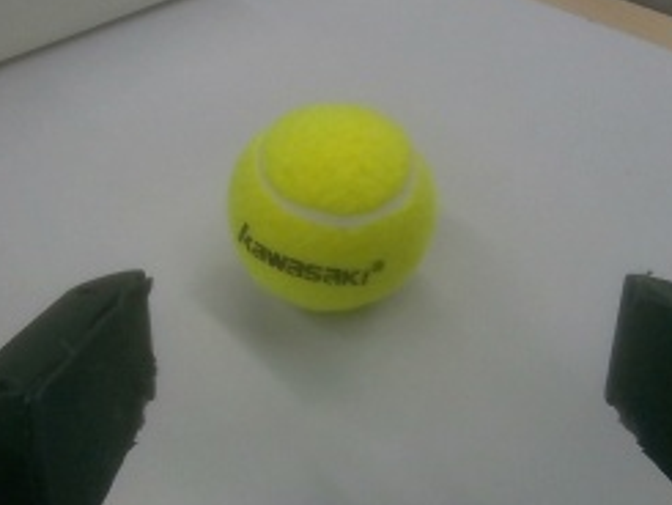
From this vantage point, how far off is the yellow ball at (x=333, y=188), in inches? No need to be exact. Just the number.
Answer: 6
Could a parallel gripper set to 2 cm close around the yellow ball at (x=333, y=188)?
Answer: no
